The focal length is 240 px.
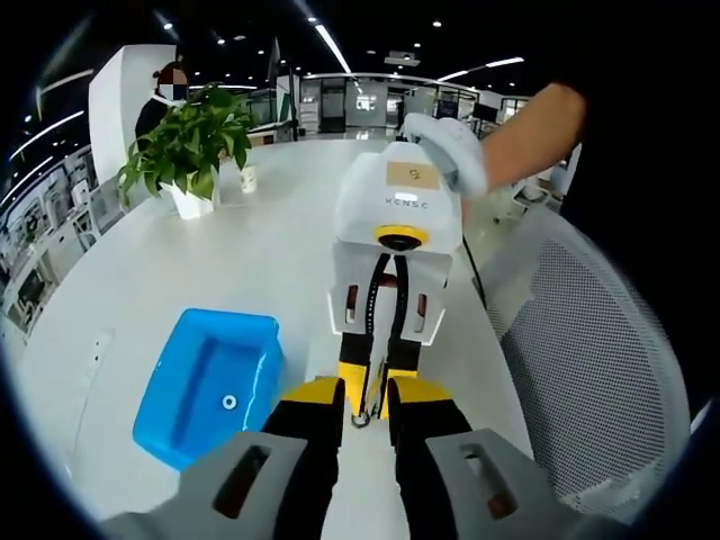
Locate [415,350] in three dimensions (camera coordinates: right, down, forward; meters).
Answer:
(0.035, 0.055, 0.156)

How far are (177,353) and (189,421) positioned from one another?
73mm

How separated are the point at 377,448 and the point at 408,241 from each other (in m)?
0.176

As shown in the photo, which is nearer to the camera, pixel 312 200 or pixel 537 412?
pixel 537 412

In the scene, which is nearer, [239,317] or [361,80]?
[239,317]

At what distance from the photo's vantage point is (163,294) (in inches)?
11.46

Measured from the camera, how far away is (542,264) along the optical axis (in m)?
0.244

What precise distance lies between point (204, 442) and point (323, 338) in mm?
181

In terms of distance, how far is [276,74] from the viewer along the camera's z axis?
120.1cm

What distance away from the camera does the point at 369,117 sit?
5.059m

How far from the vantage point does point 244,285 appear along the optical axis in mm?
321

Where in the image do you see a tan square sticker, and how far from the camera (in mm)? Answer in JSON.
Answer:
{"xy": [413, 173], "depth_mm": 103}

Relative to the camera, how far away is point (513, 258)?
0.957 feet

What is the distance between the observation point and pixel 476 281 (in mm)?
350

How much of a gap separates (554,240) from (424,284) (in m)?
0.217

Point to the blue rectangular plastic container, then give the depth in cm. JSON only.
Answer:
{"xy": [181, 388], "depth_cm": 17.3}

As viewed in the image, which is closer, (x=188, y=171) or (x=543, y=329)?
(x=543, y=329)

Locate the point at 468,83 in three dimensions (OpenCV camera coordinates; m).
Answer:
(2.596, -4.673, 4.137)

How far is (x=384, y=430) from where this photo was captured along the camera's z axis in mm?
179
